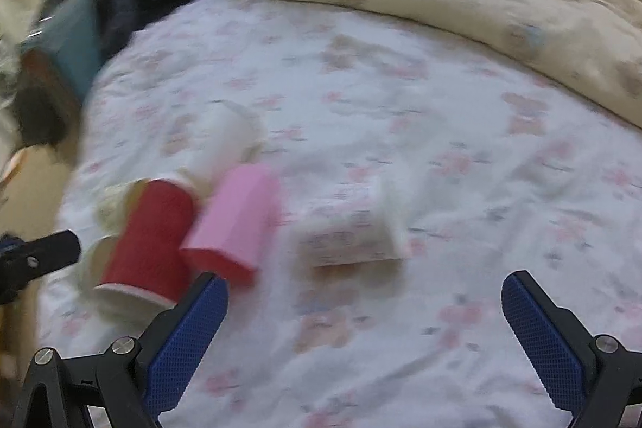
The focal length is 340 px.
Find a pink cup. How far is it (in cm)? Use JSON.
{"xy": [228, 238], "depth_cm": 23.2}
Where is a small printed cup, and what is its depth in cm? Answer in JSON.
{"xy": [357, 224], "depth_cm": 22.4}
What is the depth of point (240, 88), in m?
0.436
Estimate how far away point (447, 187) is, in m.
0.290
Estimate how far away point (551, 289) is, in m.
0.214
